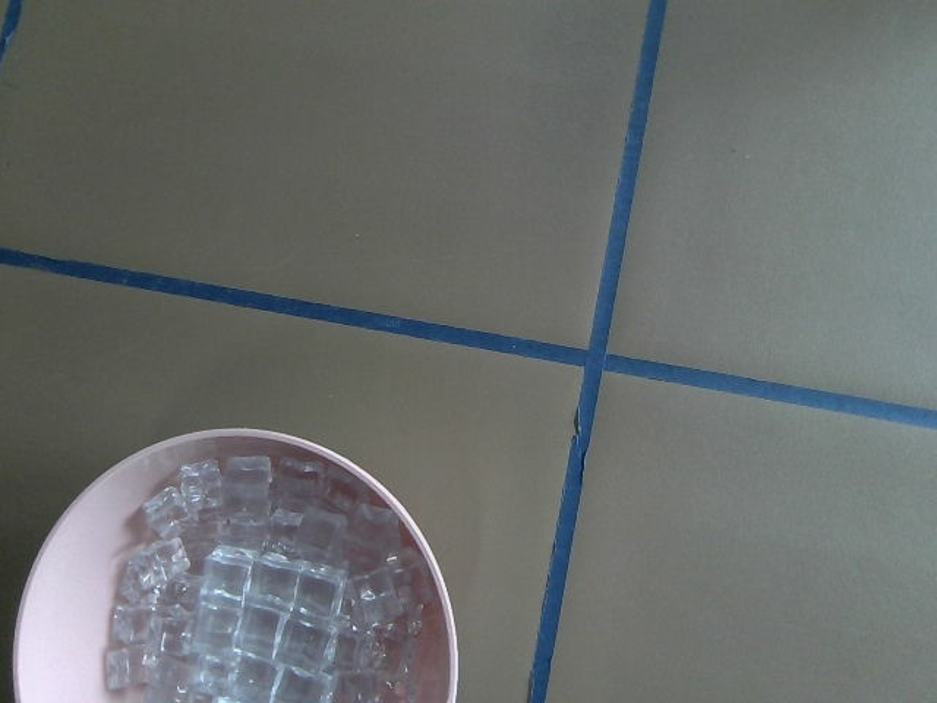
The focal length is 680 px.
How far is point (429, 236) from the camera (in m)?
0.405
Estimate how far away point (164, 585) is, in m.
0.349
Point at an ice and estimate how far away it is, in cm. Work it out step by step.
Location: (258, 629)
Edge pixels: (252, 654), (263, 607)
Size in pixels = sqrt((263 - 252)^2 + (654 - 607)^2) = 48 px
Real size ≈ 2.4 cm
Depth = focal length * real size / size in pixels = 680 * 2.4 / 48 = 34.0 cm
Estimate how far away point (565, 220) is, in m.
0.400
